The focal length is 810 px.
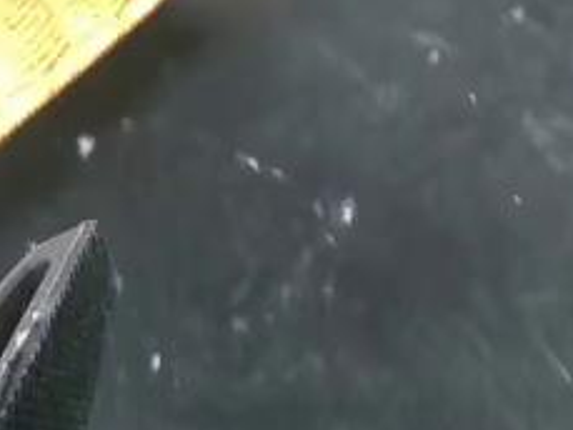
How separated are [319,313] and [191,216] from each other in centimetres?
5.4

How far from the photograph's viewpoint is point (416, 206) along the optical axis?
0.272 meters

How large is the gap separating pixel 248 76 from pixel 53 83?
0.067 m

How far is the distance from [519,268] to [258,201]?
0.089m

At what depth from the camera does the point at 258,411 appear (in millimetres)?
247

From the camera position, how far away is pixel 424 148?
0.280 meters

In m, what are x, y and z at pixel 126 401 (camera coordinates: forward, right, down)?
(0.249, -0.049, 0.058)

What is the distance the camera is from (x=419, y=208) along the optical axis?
0.890 feet

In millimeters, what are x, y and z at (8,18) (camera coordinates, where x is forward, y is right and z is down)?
(250, -82, -58)

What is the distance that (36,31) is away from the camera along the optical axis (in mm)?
263

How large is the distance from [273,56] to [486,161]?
0.084m

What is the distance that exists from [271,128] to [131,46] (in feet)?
0.196

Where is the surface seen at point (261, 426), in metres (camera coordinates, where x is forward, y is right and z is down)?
(0.245, -0.007, 0.065)

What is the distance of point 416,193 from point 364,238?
0.025 m

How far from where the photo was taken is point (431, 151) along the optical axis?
279mm

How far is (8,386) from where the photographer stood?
8.7 cm

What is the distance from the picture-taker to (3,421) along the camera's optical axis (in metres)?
0.084

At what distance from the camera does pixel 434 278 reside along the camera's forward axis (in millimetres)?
262
